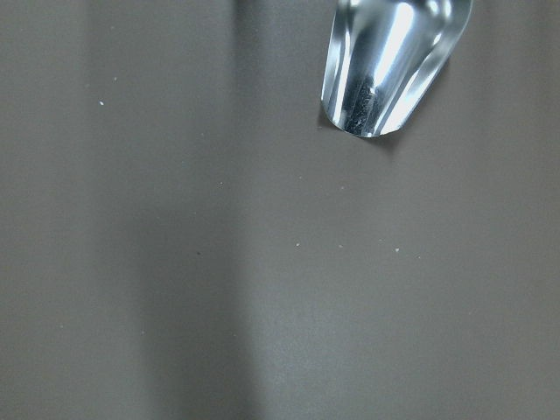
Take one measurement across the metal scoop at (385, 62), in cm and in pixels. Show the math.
Physical span ≈ 8.6 cm
Opposite edges: (328, 54), (437, 71)
Span in the image = √((437 - 328)² + (71 - 54)²) = 110 px
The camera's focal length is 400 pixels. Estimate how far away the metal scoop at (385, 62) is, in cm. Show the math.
Depth = focal length · physical span / span in the image = 400 · 8.6 / 110 = 31.3 cm
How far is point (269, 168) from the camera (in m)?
0.337
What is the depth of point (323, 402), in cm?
34.2
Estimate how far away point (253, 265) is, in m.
0.339
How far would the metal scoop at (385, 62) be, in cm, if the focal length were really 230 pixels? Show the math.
Depth = focal length · physical span / span in the image = 230 · 8.6 / 110 = 18.0 cm
